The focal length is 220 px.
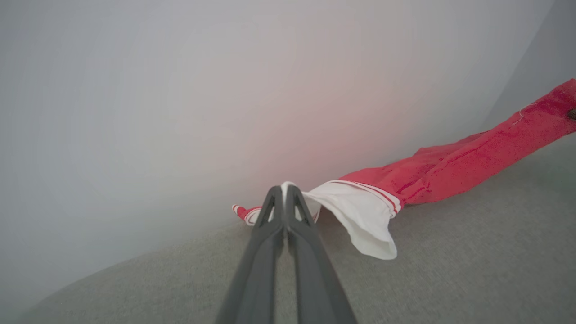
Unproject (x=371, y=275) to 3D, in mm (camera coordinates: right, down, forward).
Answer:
(80, 114, 207)

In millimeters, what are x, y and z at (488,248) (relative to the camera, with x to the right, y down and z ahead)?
(201, 94, 211)

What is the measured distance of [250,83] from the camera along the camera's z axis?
0.952 ft

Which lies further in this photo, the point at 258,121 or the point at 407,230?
the point at 258,121

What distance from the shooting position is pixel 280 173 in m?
0.417

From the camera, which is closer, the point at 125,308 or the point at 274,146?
the point at 125,308

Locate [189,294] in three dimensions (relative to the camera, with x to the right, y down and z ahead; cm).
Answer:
(-9.7, 13.9, 21.6)

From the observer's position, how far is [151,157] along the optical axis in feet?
1.054

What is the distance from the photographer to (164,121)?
0.954 feet

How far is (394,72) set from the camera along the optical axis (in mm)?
342

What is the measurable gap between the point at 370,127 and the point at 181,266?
0.361 m

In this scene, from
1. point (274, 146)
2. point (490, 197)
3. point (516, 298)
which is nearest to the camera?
point (516, 298)

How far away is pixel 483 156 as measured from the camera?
25.7 cm

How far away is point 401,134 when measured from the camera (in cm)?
44.3

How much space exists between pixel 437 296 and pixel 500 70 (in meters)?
0.461

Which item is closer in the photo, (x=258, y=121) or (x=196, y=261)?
(x=196, y=261)

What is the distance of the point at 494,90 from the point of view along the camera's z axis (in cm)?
44.3

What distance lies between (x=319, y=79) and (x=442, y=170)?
19.4cm

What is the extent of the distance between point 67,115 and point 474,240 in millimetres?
475

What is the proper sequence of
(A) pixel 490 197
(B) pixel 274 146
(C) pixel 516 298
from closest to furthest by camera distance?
1. (C) pixel 516 298
2. (A) pixel 490 197
3. (B) pixel 274 146

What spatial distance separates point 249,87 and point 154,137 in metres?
0.148

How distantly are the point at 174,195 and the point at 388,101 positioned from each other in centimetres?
40.2

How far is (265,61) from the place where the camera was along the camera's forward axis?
277 mm
